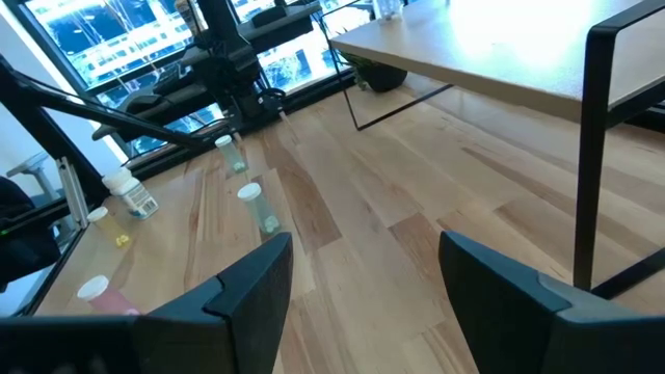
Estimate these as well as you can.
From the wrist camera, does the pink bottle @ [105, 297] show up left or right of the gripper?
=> Left, as far as I can tell.
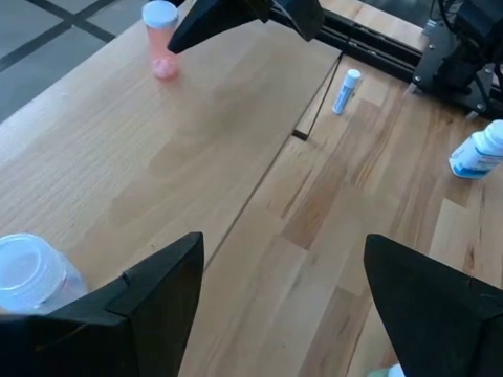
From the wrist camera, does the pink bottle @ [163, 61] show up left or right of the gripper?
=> Left, as far as I can tell.
